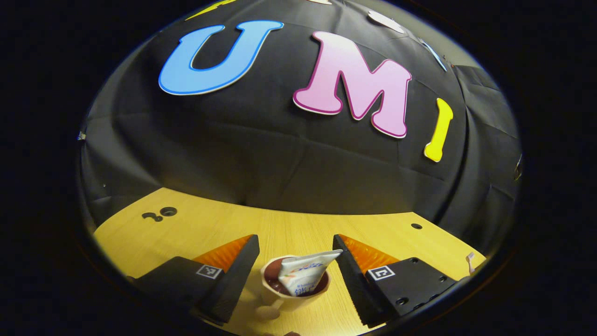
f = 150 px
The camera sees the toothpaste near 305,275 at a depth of 0.097 m.
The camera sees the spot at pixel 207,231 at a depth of 0.250 m.
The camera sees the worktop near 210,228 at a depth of 0.260 m.
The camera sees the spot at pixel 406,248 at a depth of 0.253 m.
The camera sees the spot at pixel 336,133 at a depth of 0.340 m.
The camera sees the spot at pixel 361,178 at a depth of 0.401 m.
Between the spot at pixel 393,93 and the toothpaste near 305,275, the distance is 0.495 m.
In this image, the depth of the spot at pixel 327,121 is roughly 0.325 m.
